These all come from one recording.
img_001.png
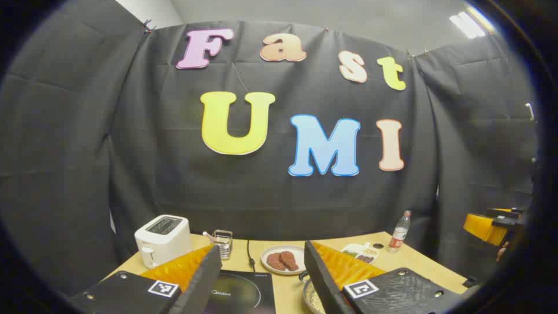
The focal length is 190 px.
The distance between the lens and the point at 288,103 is 88.0 centimeters.
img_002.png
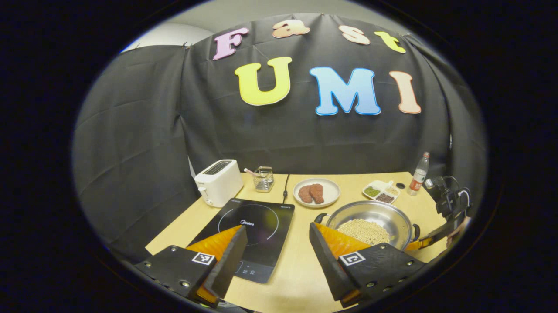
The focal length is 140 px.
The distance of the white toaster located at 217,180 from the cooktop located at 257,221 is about 26.2 centimeters.
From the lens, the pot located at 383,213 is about 36.9 centimeters away.
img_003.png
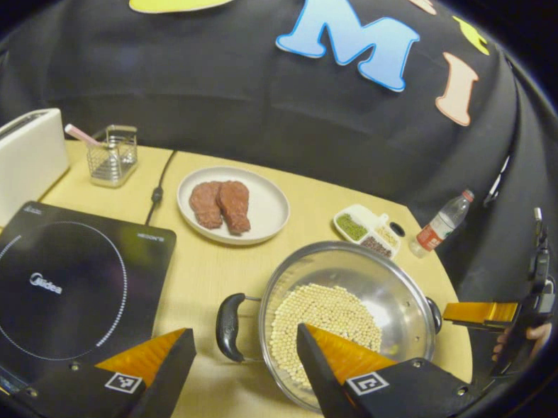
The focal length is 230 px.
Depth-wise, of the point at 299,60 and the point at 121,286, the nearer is the point at 121,286.
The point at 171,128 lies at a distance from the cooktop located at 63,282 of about 50.4 centimeters.
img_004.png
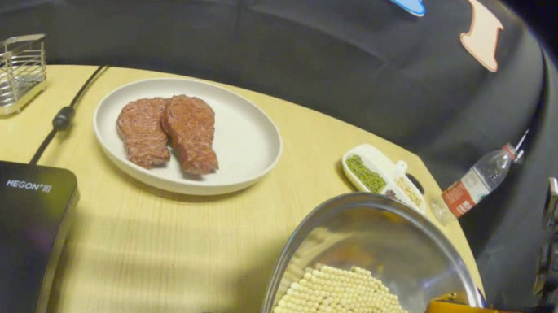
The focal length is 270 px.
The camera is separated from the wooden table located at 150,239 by 17.9 centimeters.
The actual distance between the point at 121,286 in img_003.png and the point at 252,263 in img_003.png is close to 20.6 centimeters.
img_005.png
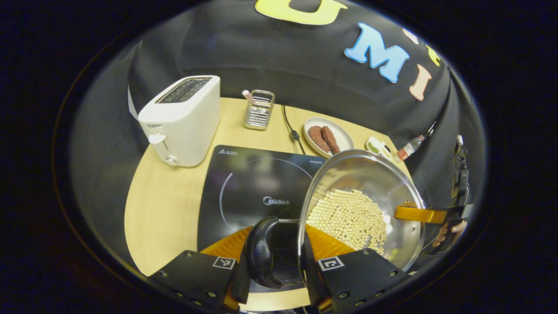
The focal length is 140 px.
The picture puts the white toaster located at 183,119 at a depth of 19.1 centimeters.
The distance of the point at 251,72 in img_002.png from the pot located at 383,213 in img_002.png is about 102.2 centimeters.
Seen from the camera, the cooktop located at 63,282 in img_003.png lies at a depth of 15.5 centimeters.
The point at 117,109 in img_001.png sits 73.4 centimeters from the camera.
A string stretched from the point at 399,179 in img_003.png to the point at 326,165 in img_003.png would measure 29.3 centimeters.
